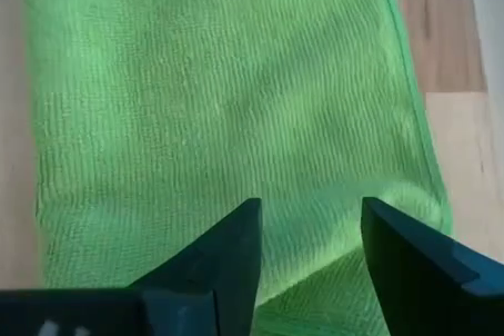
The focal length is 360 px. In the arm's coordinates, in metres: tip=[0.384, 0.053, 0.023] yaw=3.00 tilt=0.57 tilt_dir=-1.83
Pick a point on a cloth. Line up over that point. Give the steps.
Cloth: pixel (221, 107)
Spot straight below the gripper: (305, 214)
Gap right in the image ~ -0.033 m
Gap up in the image ~ 0.042 m
Image right, in the arm's axes = (cos(yaw), sin(yaw)) = (cos(3.00), sin(3.00)) = (-0.990, 0.141)
Image up, in the arm's axes = (-sin(yaw), cos(yaw)) = (-0.141, -0.990)
Move = gap right * image right + gap up * image up = -0.033 * (-0.990, 0.141) + 0.042 * (-0.141, -0.990) = (0.027, -0.046) m
Target = tip + move = (0.384, 0.053) + (0.027, -0.046) = (0.411, 0.007) m
Distance to move = sqrt(0.027**2 + (-0.046)**2) = 0.053 m
Lined up already (within 0.02 m)? 0.053 >= 0.02, so no
